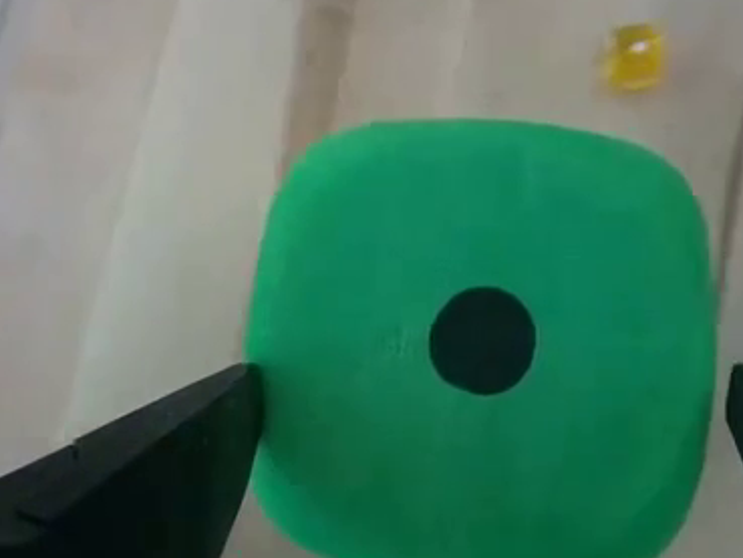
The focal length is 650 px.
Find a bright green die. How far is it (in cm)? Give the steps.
Location: (476, 349)
Opposite edges: (248, 353), (713, 353)
Apparent size = 713 − 248 = 465 px
Real size ≈ 7.6 cm
Distance from the camera = focal length × real size ÷ apparent size = 650 × 7.6 ÷ 465 = 10.6 cm
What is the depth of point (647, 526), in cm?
10.2
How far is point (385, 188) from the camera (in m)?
0.110
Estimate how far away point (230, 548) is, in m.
0.179
